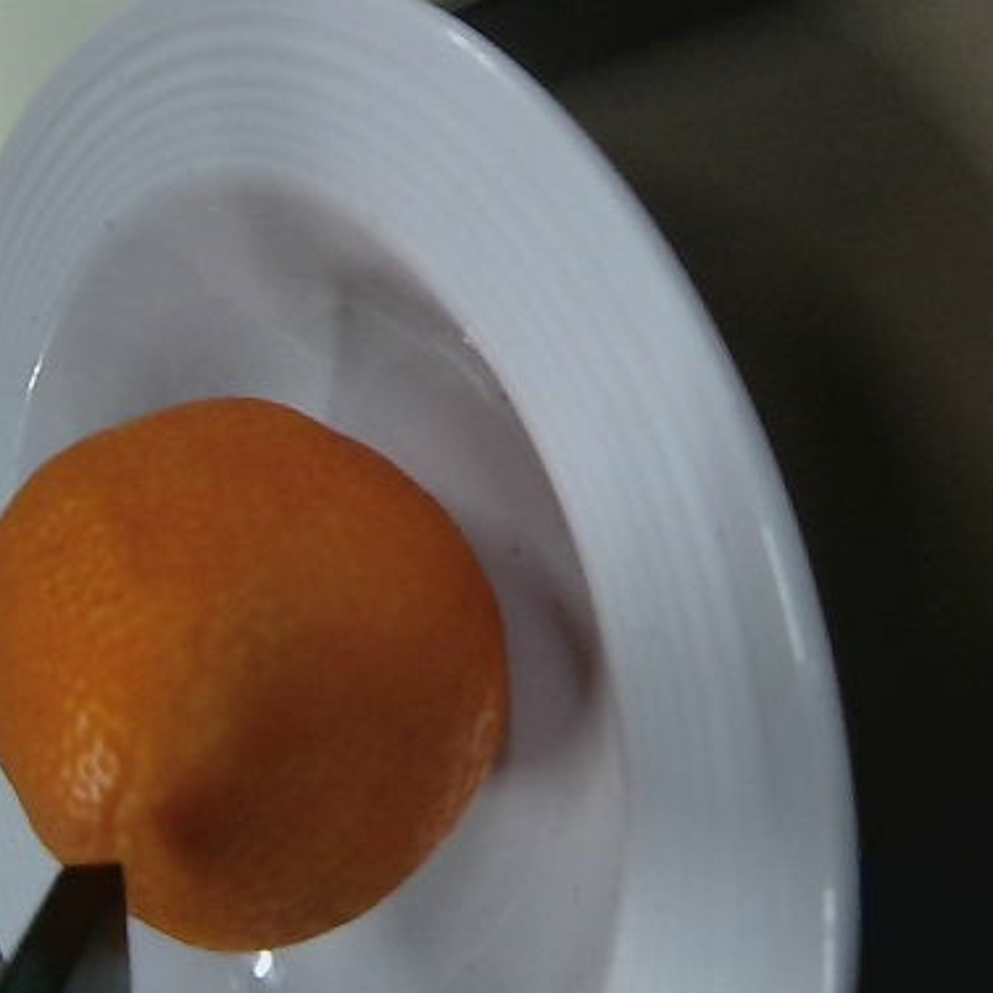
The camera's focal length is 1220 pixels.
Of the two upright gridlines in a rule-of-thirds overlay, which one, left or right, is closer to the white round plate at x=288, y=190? left
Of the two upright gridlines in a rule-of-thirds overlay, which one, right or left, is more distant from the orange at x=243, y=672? right
